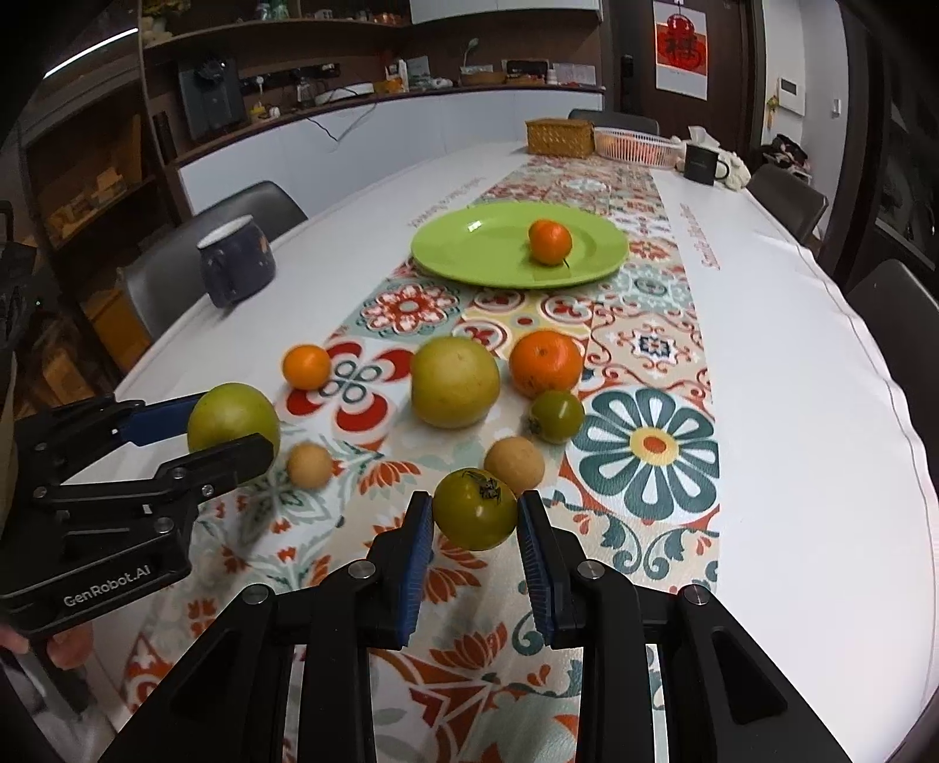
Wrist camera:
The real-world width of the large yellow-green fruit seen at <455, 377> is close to 4.4 cm.
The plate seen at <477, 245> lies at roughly 35.7 cm from the camera.
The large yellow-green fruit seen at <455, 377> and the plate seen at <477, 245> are 24.1 cm apart.
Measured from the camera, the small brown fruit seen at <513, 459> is 16.2 cm away.
